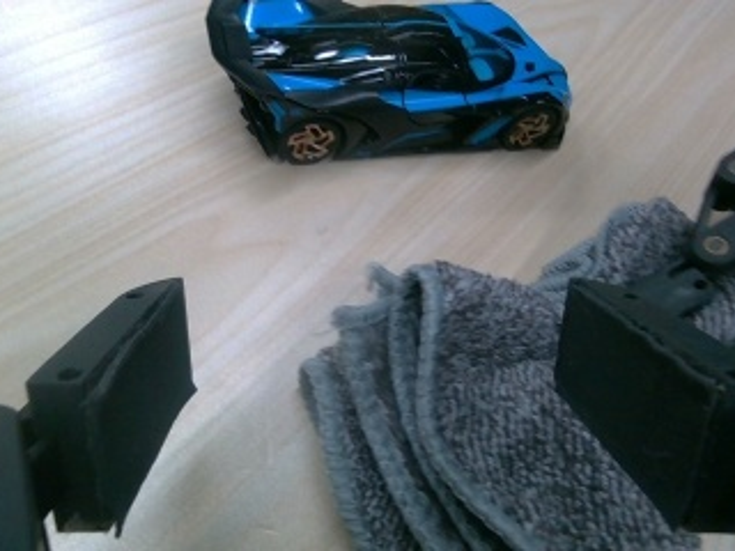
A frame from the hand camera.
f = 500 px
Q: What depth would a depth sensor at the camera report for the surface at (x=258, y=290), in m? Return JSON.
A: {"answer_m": 0.151}
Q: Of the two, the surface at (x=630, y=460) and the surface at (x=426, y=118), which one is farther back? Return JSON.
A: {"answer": "surface at (x=426, y=118)"}
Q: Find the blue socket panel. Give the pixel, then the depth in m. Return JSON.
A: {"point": null, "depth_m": null}
